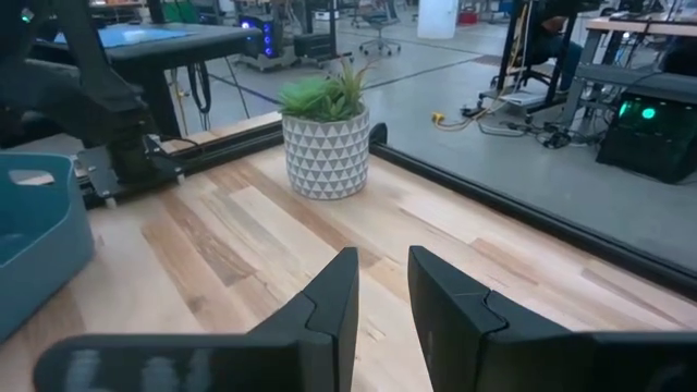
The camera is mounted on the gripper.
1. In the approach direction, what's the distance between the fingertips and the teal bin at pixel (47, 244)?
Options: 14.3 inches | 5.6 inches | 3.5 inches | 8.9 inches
8.9 inches
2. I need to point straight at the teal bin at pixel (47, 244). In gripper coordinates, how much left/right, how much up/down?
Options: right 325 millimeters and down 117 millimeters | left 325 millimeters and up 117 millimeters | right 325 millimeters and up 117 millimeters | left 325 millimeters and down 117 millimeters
left 325 millimeters and down 117 millimeters
